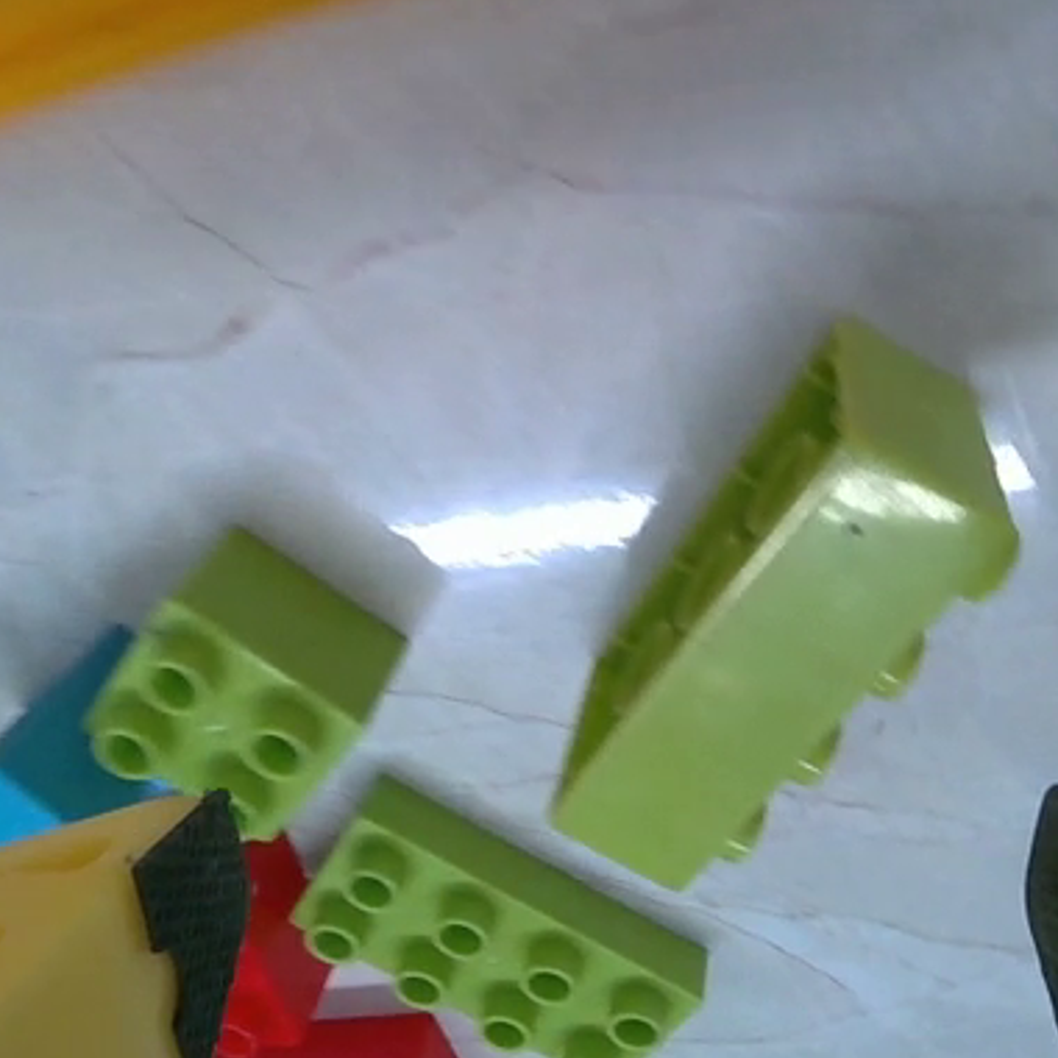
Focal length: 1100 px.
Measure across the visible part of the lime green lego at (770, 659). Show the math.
True size ≈ 7.0 cm
Edges: (624, 864), (967, 387)
Apparent size = √((967 - 624)² + (864 - 387)²) = 588 px
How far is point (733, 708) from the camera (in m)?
0.118
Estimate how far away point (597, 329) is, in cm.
13.5
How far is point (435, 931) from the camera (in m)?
0.170
